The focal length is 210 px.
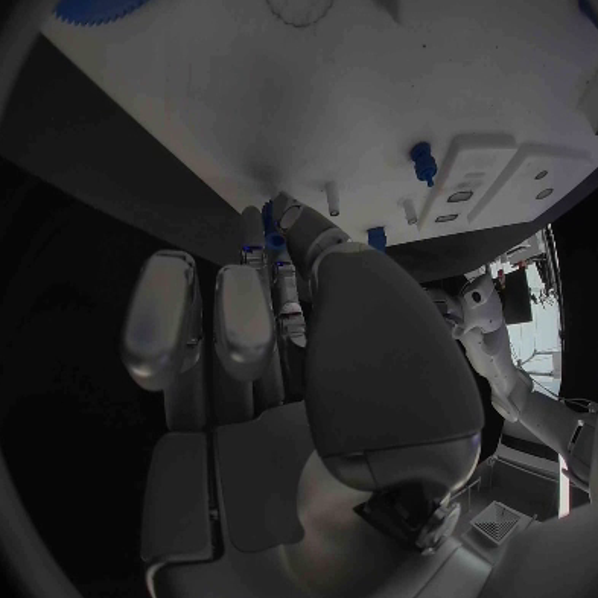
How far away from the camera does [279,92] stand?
0.069 m

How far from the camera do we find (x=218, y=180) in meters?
0.117

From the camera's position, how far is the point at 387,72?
0.193 feet

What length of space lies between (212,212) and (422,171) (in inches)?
6.06

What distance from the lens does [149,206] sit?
0.130m

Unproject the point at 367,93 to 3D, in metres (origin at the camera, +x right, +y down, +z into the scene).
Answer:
(0.030, -0.074, 0.070)

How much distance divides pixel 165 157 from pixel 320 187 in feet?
0.338

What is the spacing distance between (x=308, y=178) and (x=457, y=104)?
0.322 ft

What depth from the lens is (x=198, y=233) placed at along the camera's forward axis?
0.183 metres

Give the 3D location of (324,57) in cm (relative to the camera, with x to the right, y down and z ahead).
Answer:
(0.8, -7.4, 5.6)

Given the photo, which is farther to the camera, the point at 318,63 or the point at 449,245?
the point at 449,245

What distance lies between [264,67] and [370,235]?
174 millimetres

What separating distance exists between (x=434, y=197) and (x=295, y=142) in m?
0.119

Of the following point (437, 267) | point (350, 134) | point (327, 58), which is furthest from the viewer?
point (437, 267)

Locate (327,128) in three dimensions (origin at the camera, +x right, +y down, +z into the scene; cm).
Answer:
(1.4, -7.0, 8.9)

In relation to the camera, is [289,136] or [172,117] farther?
[289,136]

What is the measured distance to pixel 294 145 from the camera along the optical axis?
99 mm

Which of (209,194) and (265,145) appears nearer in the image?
(265,145)

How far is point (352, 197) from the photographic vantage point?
0.149m

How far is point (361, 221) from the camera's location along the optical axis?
188mm

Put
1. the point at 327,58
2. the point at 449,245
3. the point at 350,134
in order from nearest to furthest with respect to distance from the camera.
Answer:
the point at 327,58
the point at 350,134
the point at 449,245

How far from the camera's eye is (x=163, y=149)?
0.087 m

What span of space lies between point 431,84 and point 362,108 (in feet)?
0.116
